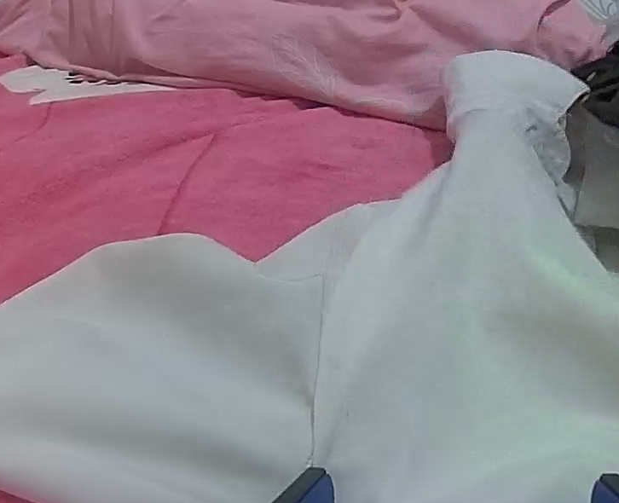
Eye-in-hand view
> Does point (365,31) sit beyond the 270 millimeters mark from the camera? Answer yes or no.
yes
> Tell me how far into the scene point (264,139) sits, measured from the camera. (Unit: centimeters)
roughly 34.6 centimeters
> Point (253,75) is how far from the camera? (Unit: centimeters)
roughly 42.0 centimeters
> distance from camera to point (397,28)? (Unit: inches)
roughly 16.0 inches
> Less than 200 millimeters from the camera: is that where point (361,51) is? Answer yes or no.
no
